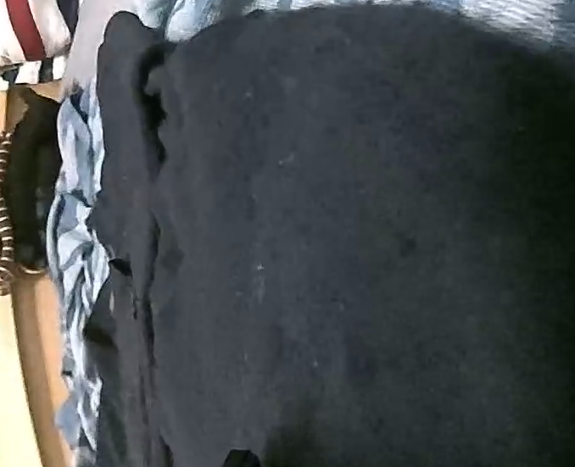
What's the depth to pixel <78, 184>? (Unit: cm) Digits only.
61.8
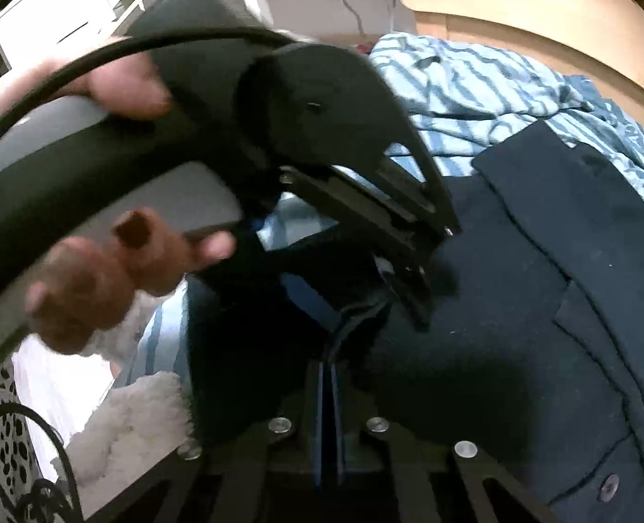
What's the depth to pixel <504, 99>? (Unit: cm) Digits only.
27.1
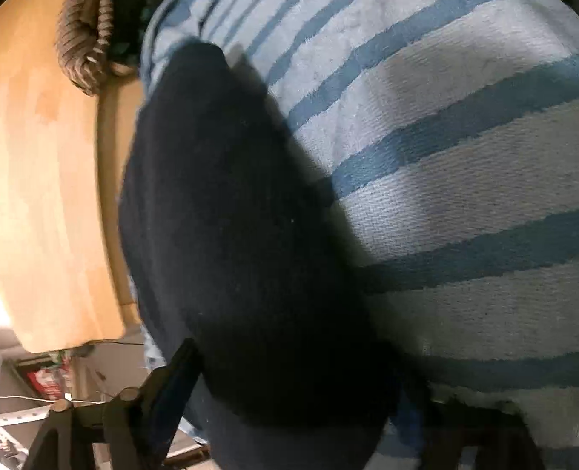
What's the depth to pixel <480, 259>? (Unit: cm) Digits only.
6.4
